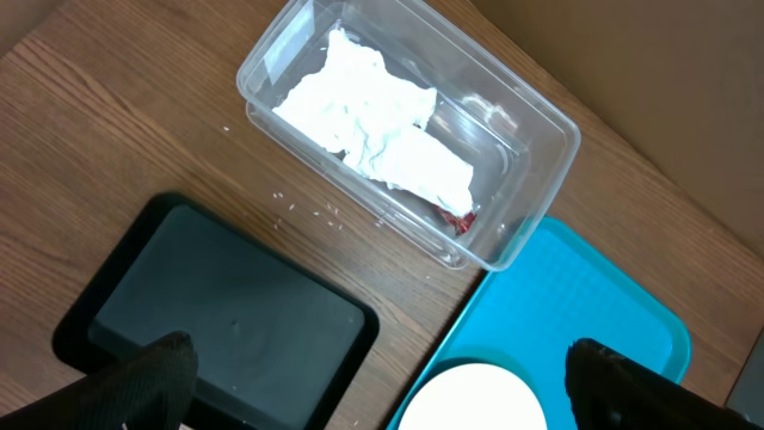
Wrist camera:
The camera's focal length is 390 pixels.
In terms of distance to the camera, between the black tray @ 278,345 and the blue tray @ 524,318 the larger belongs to the blue tray.
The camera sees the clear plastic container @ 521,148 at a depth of 49.0 cm.
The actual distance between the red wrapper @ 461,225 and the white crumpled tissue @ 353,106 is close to 18.3 cm.
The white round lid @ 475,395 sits 46.3 cm from the camera.
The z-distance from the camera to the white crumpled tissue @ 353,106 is 44.9 cm.
